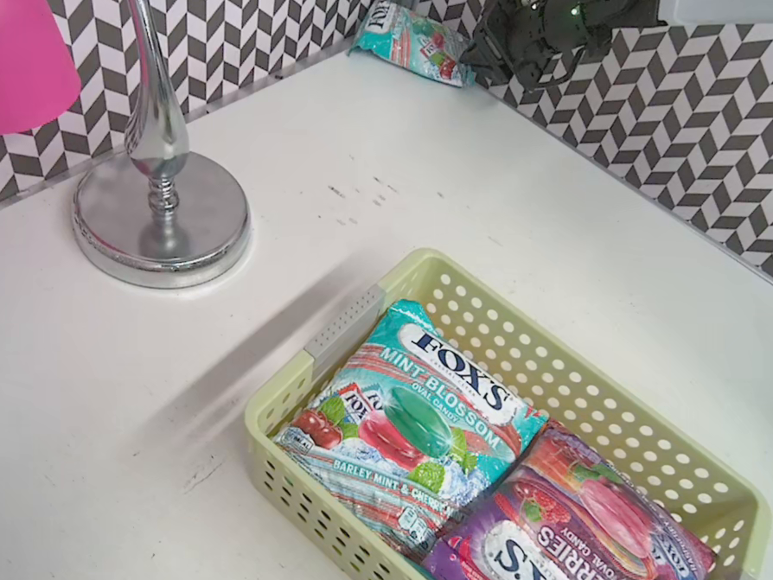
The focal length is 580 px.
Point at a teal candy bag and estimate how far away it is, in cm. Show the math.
Location: (412, 433)
Opposite edges: (346, 504), (472, 362)
Apparent size = √((472 - 346)² + (504 - 362)²) = 190 px
Physical size ≈ 12.9 cm
Depth = focal length × physical size / apparent size = 580 × 12.9 / 190 = 39.4 cm
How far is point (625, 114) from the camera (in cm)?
71.3
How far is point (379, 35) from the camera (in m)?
0.71
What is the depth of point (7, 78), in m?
0.35
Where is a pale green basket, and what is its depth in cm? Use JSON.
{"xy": [492, 332], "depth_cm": 44.2}
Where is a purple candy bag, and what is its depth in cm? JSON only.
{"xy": [567, 563], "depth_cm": 33.7}
